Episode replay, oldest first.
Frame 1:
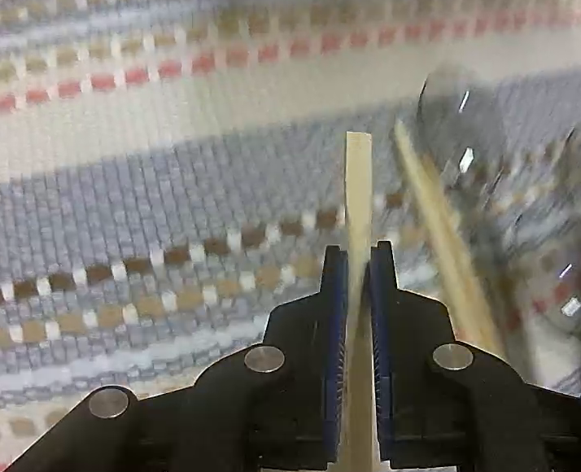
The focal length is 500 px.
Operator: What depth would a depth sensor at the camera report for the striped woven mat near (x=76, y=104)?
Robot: Estimated at 16.6 centimetres.
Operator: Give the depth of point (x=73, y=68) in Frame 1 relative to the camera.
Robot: 16.9 centimetres, roughly.
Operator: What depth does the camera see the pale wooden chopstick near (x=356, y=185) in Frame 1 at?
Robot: Approximately 13.7 centimetres.
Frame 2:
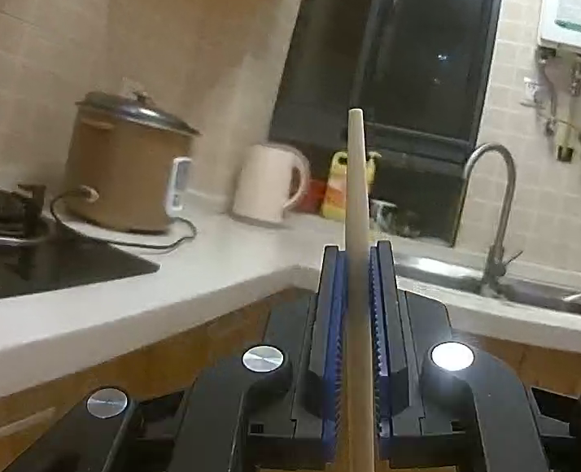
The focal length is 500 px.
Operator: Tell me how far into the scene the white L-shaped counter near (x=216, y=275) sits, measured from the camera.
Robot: Its depth is about 81.4 centimetres.
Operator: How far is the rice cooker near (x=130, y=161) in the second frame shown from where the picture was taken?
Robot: Around 90.8 centimetres.
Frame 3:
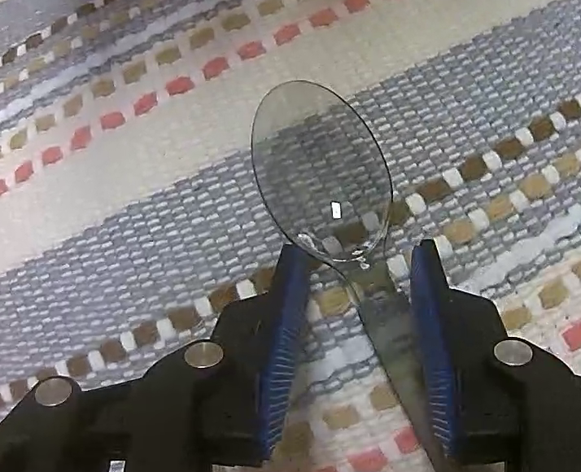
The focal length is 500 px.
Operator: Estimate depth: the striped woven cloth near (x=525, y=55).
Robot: 14.0 centimetres.
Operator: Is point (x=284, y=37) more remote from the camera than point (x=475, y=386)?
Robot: Yep.
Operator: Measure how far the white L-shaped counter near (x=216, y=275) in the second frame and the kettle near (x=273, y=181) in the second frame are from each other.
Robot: Roughly 67.7 centimetres.
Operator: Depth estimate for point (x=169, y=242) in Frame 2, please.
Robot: Point (x=169, y=242) in Frame 2 sits about 95.3 centimetres away.
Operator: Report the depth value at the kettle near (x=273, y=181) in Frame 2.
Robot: Looks like 144.9 centimetres.
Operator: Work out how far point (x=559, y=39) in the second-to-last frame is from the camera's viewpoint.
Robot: It's about 122.1 centimetres away.
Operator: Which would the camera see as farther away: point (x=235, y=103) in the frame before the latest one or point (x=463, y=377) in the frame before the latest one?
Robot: The more distant is point (x=235, y=103) in the frame before the latest one.
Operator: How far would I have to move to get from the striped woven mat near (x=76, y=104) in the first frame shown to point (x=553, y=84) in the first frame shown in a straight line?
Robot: Around 20.9 centimetres, point to point.
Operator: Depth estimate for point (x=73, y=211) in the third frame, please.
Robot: That's 15.1 centimetres.
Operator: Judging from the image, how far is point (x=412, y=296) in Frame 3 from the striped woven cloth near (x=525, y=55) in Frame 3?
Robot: About 9.1 centimetres apart.
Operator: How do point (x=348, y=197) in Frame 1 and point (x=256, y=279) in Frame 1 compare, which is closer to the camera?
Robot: Point (x=348, y=197) in Frame 1.
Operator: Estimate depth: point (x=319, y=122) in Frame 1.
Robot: About 18.0 centimetres.
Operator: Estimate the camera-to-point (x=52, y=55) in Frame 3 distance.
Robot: Maybe 16.9 centimetres.
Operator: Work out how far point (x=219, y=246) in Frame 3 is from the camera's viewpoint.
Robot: Close to 14.1 centimetres.
